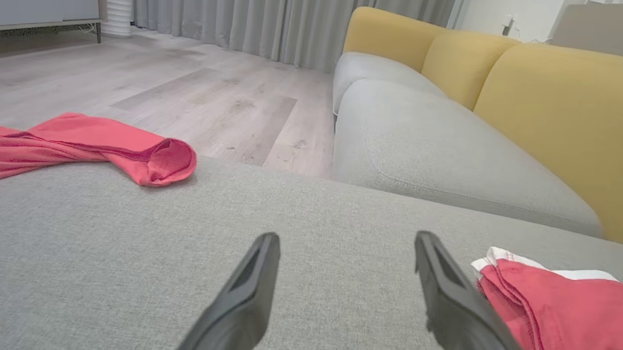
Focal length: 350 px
The estimated distance from the garment at pixel <590, 341> to the spot at pixel <321, 88> is 9 ft.
The estimated distance from the spot at pixel <616, 128> to the spot at pixel <36, 13> is 9 ft.
The spot at pixel <369, 10> lies at roughly 9 ft from the camera.
